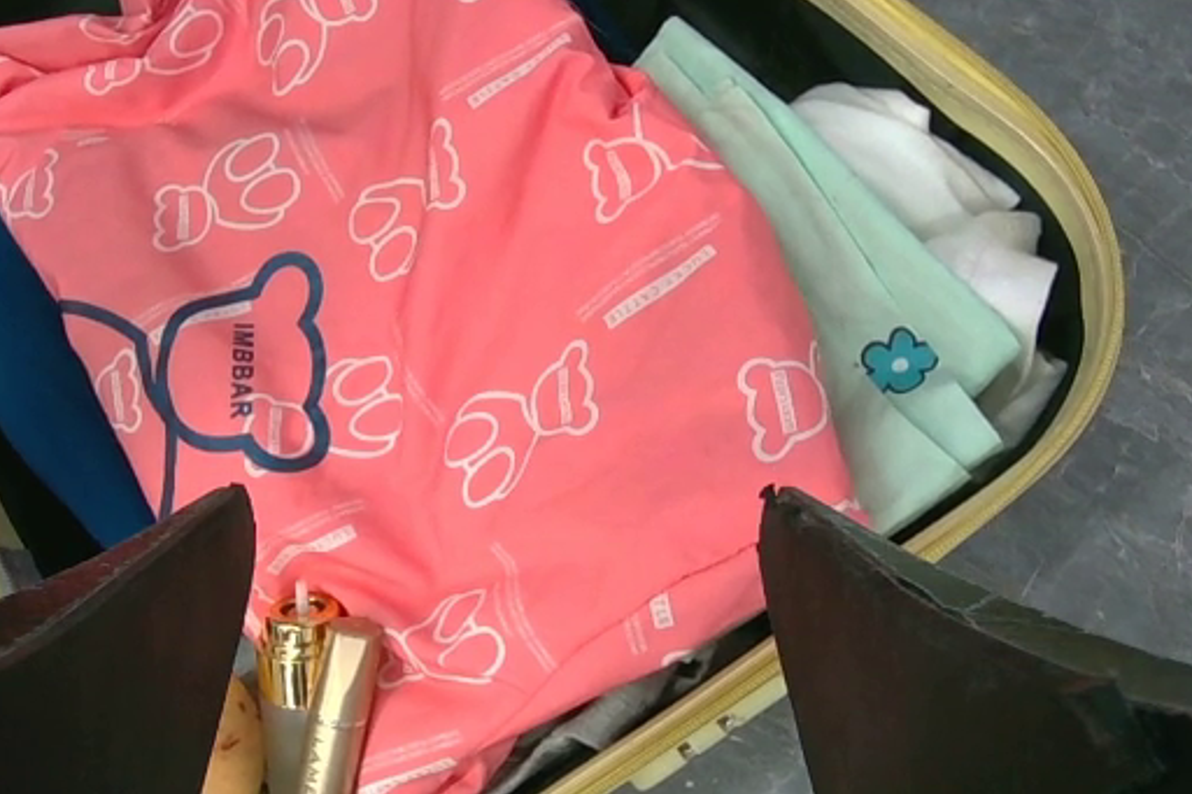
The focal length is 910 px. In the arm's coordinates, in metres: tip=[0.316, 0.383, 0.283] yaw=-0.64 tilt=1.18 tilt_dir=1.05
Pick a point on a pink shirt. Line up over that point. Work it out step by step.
Pink shirt: pixel (471, 234)
Spot straight below the gripper: (621, 565)
Gap right in the image ≈ -0.053 m
Gap up in the image ≈ 0.118 m
Image right, in the arm's axes = (cos(yaw), sin(yaw)) = (cos(-0.64), sin(-0.64)) = (0.802, -0.597)
Image up, in the arm's axes = (-sin(yaw), cos(yaw)) = (0.597, 0.802)
Move = gap right × image right + gap up × image up = -0.053 × (0.802, -0.597) + 0.118 × (0.597, 0.802) = (0.028, 0.126) m
Target = tip + move = (0.316, 0.383) + (0.028, 0.126) = (0.344, 0.509) m
Distance to move = √(0.028² + 0.126²) = 0.129 m
Lined up to begin with (within 0.02 m)? 0.129 ≥ 0.02, so no
